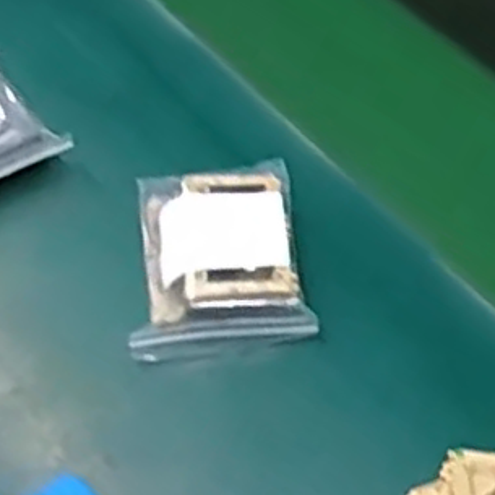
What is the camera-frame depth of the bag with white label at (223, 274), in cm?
50.2
